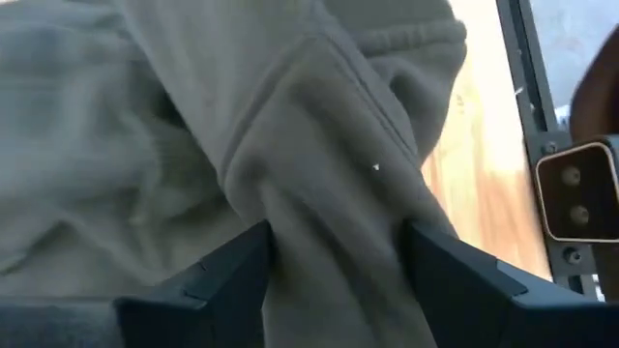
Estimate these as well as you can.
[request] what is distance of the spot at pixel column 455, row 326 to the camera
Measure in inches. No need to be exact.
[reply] 3 in
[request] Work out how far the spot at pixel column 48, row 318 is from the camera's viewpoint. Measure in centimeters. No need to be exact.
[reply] 3 cm
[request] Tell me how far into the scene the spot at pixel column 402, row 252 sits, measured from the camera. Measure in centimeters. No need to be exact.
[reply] 10 cm
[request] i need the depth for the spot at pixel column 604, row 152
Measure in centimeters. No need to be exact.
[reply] 14 cm
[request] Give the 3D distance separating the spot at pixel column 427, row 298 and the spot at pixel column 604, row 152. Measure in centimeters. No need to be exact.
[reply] 12 cm
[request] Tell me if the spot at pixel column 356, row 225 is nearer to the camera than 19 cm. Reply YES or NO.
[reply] YES
